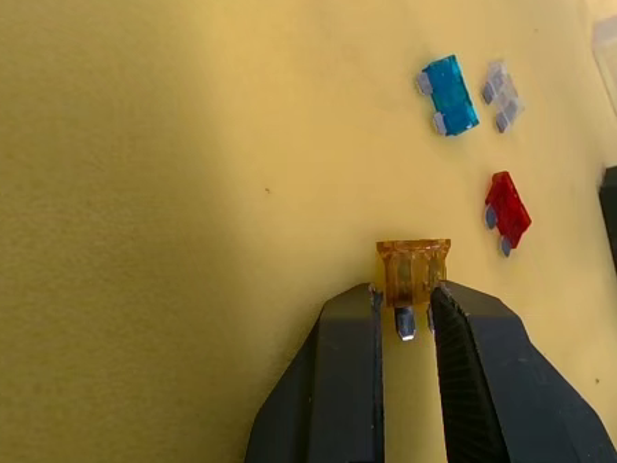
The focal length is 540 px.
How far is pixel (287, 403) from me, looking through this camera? 7.2 centimeters
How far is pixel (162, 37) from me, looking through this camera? 8.2 centimeters
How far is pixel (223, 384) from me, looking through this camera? 7.4 centimeters
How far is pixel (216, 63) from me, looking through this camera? 8.8 centimeters
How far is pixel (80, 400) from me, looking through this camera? 6.4 centimeters
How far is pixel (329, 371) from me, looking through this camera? 7.2 centimeters
